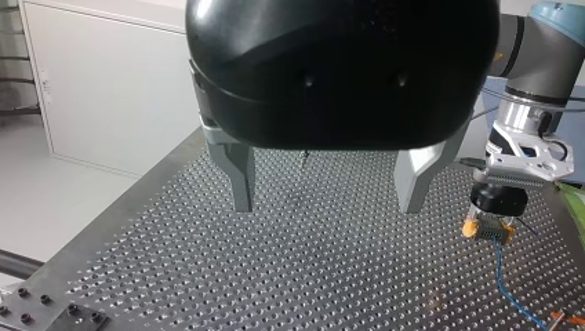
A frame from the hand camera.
Q1. For this image, is the camera closer to pixel <94, 248> or not, when compared with pixel <117, 76>?
A1. yes

Q2. For this image, is the camera closer to pixel <57, 232> or not, when compared with pixel <410, 276>?
A2. no

Q3. For this image, is the camera closer to pixel <403, 291> or not, when compared with pixel <196, 208>?
A3. yes

Q4. Pixel <21, 86> — depth? [inches]
A4. 85.1 in

